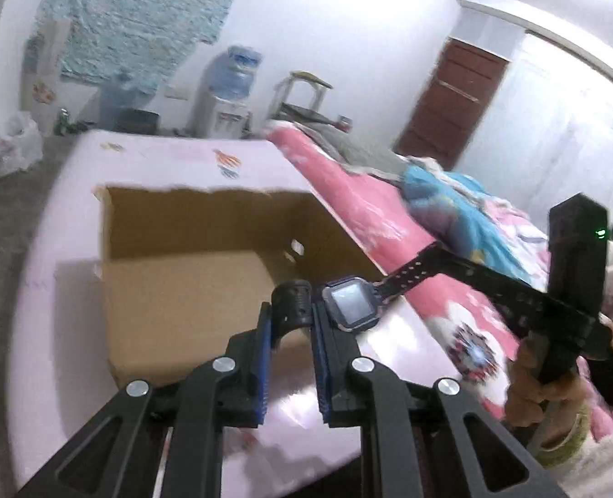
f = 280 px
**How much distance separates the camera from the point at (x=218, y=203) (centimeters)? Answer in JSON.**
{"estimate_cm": 34.0}

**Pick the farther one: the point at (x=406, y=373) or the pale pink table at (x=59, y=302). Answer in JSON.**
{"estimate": "point at (x=406, y=373)"}

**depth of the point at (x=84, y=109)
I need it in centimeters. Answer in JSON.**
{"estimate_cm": 120.4}

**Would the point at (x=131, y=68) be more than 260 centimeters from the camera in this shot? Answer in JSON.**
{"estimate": false}

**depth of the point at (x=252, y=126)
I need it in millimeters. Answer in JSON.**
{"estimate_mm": 2031}

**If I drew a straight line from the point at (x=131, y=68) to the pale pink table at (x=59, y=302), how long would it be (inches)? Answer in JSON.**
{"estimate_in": 69.9}

